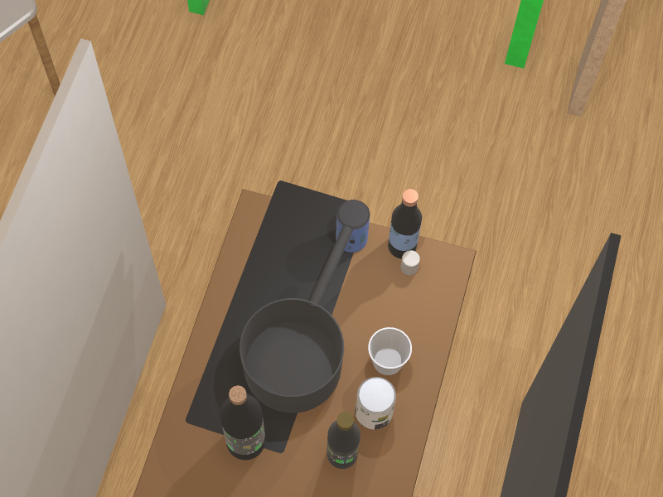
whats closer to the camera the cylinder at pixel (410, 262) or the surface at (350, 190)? cylinder at pixel (410, 262)
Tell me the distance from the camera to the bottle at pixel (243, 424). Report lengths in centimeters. 221
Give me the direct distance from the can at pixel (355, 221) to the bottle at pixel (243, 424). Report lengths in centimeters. 50
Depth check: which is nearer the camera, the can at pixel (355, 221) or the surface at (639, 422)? can at pixel (355, 221)
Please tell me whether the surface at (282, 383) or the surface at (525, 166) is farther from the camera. surface at (525, 166)
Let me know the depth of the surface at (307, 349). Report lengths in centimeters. 249
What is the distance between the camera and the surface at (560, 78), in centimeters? 381
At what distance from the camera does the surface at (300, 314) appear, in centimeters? 248
